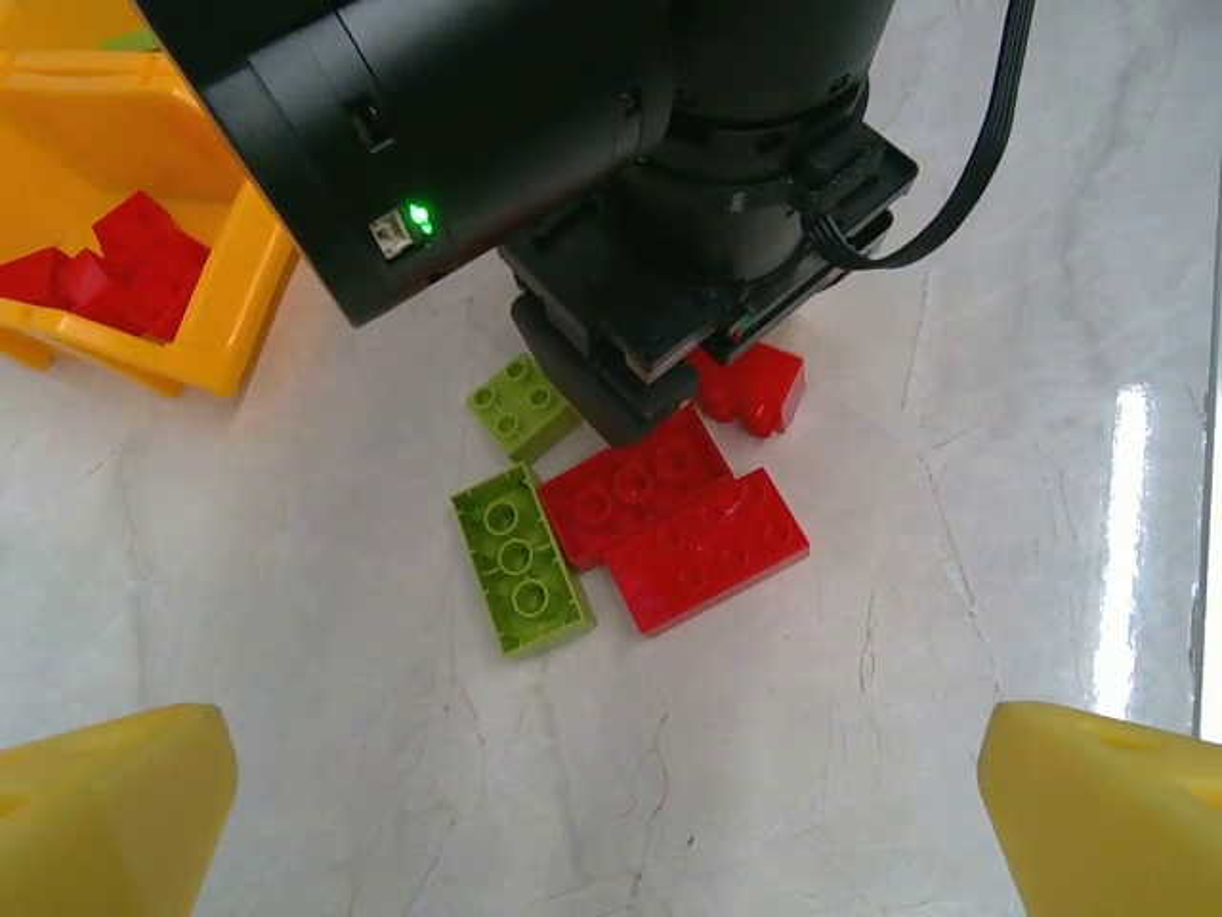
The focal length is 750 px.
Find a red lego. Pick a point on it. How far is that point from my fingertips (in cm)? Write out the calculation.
Where the fingertips would meet: at (606, 744), depth ≈ 9.3 cm
Red lego: at (736, 535), depth ≈ 25.3 cm
Forward = object depth − fingertip depth = 25.3 − 9.3 = 16.0 cm
Right of the fingertips ≈ 4.5 cm
Down from the fingertips ≈ -1.0 cm
Total distance = √(forward² + right² + down²) = √(16.0² + 4.5² + (-1.0)²) = 16.7 cm
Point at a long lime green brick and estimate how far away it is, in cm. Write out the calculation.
Location: (531, 591)
Opposite edges: (484, 481), (553, 645)
Size in pixels = √((553 − 484)² + (645 − 481)²) = 178 px
Physical size ≈ 6.5 cm
Depth = focal length × physical size / size in pixels = 750 × 6.5 / 178 = 27.4 cm
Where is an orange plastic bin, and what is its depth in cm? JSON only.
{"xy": [100, 125], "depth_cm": 34.8}
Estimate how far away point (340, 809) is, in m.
0.275
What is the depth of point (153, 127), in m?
0.337
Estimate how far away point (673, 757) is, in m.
0.252
